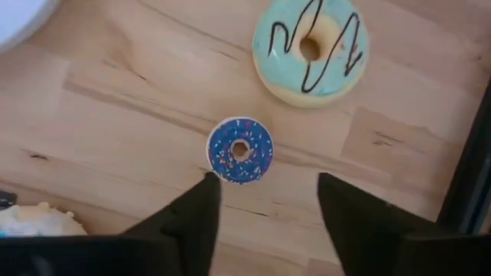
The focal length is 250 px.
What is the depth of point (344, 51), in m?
0.165
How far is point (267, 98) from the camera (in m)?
0.189
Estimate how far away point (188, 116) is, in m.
0.183
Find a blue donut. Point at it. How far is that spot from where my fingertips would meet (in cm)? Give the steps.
Where the fingertips would meet: pixel (270, 183), depth ≈ 10.9 cm
Blue donut: pixel (241, 129), depth ≈ 17.1 cm
Ahead = object depth − fingertip depth = 17.1 − 10.9 = 6.2 cm
Right of the fingertips ≈ -1.4 cm
Down from the fingertips ≈ -2.6 cm
Straight-line distance = √(ahead² + right² + down²) = √(6.2² + (-1.4)² + (-2.6)²) = 6.9 cm
